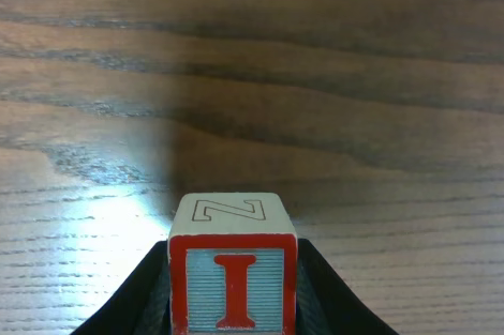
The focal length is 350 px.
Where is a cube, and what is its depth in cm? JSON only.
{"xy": [234, 237], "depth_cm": 7.8}
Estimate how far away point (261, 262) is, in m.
0.079
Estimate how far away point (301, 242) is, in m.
0.086
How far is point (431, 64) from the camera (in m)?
0.103
